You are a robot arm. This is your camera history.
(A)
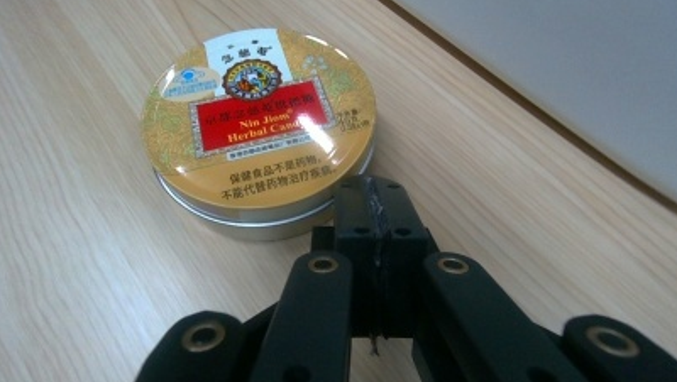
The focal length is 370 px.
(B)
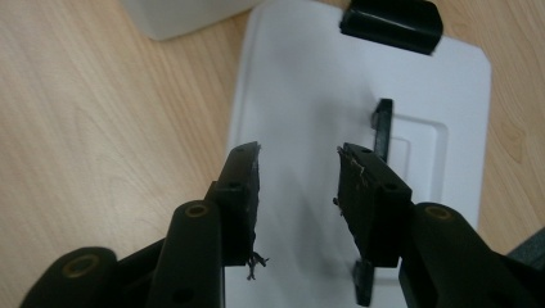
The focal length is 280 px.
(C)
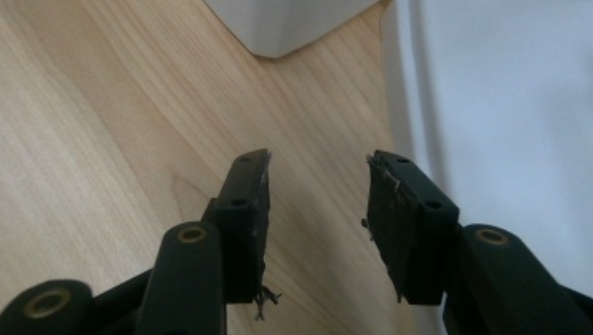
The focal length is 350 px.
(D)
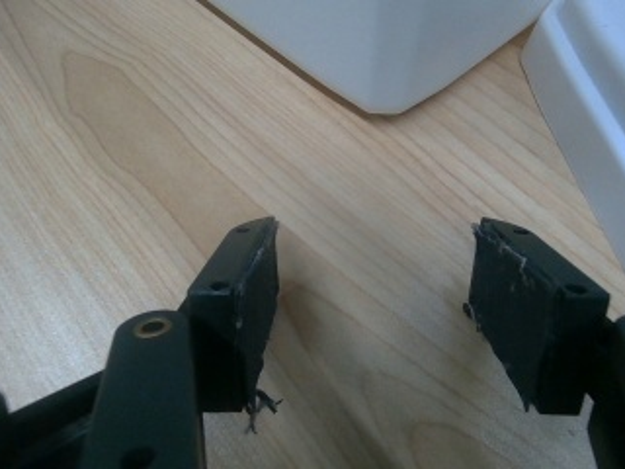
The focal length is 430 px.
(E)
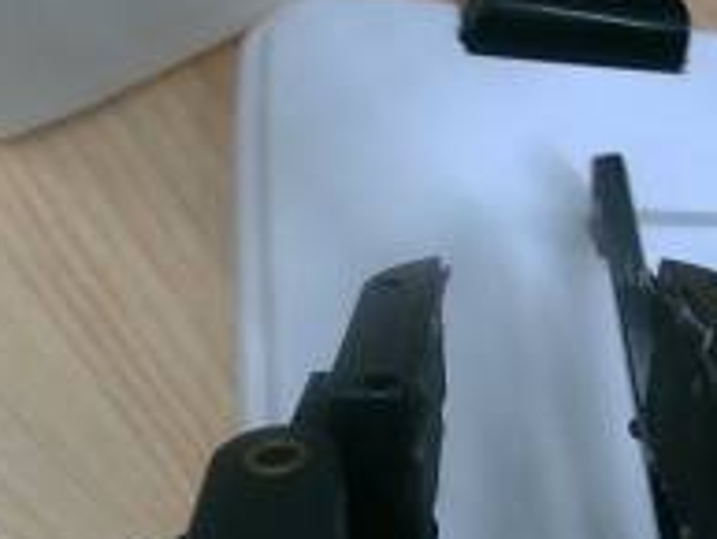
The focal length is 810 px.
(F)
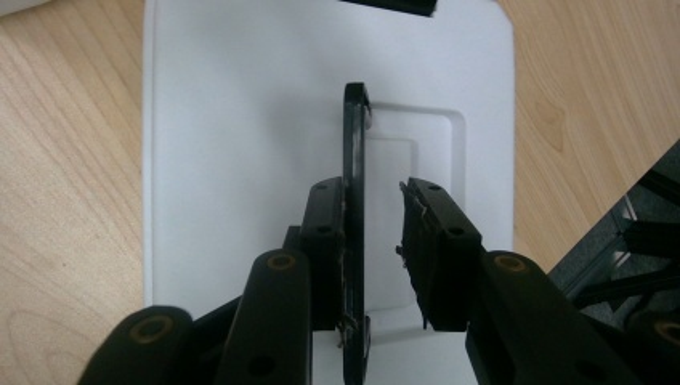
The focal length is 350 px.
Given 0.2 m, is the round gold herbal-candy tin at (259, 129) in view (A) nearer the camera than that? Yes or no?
yes

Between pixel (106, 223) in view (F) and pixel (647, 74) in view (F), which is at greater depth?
pixel (647, 74) in view (F)

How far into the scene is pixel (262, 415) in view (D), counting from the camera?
0.097 m

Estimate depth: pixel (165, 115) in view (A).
0.114 m

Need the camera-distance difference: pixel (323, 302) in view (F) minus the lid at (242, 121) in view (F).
-0.060 m

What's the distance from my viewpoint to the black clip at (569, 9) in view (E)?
0.213 m

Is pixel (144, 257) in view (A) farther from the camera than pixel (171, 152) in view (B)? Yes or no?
no

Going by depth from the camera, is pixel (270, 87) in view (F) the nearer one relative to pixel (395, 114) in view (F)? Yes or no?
yes

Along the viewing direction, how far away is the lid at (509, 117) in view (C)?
0.131 m

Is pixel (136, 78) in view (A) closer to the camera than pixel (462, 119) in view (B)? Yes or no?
yes

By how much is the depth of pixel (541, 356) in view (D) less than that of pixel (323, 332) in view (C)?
0.061 m

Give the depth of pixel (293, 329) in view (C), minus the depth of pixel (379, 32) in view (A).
-0.034 m

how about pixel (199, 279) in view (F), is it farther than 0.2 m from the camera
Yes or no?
no

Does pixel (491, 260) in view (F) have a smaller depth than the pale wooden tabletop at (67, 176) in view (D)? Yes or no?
yes

